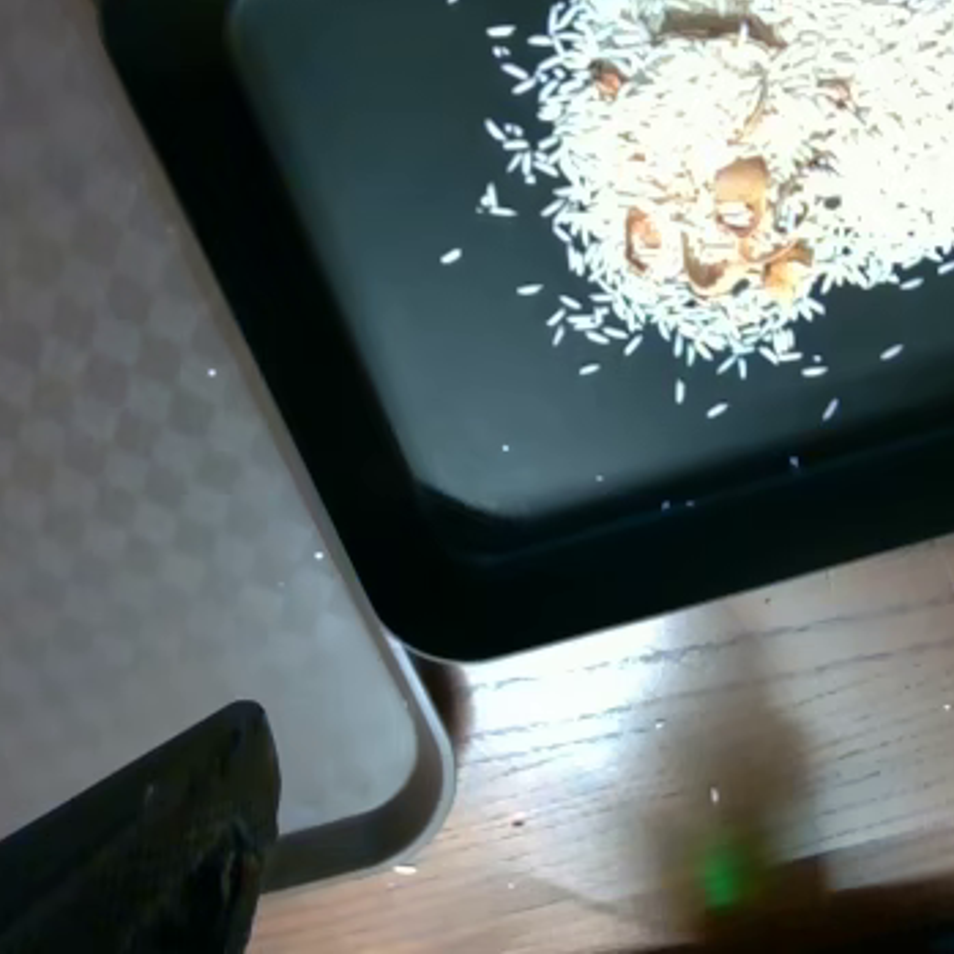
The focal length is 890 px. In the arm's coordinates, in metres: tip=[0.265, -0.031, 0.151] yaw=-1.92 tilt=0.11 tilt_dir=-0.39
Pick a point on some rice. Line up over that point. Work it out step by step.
Rice: pixel (887, 91)
Where the gripper would land: (610, 396)
Error right in the image ~ 0.068 m
Error up in the image ~ 0.080 m
Image right, in the arm's axes = (cos(yaw), sin(yaw)) = (cos(-1.92), sin(-1.92)) = (-0.342, -0.940)
Image up, in the arm's axes = (-sin(yaw), cos(yaw)) = (0.940, -0.342)
Move = error right * image right + error up * image up = 0.068 * (-0.342, -0.940) + 0.080 * (0.940, -0.342) = (0.052, -0.091) m
Goal = tip + move = (0.265, -0.031) + (0.052, -0.091) = (0.317, -0.122) m
Length of the move = sqrt(0.052**2 + (-0.091)**2) = 0.105 m
Already lined up (within 0.02 m)? 0.105 >= 0.02, so no
